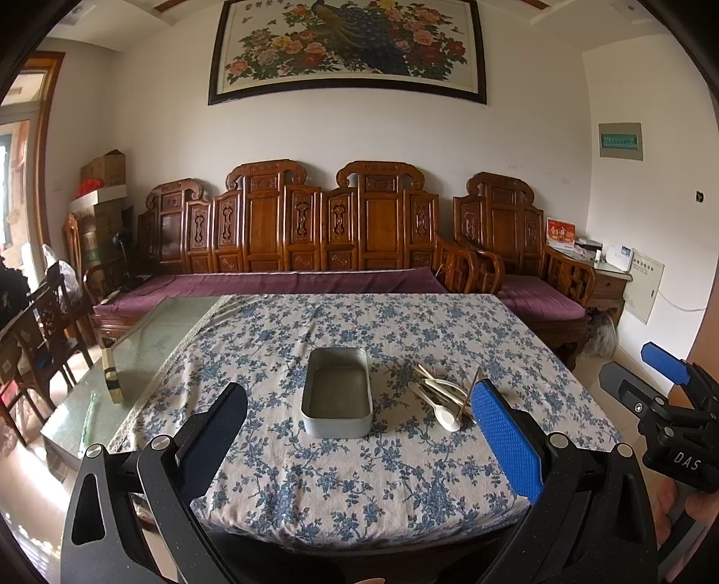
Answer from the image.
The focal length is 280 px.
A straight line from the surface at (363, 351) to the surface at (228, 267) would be 135 centimeters long.
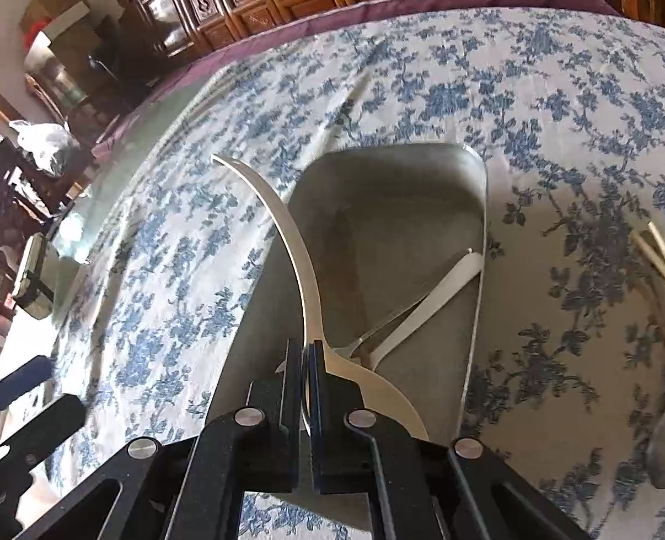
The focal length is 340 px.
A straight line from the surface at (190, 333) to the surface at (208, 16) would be 150 centimeters long.
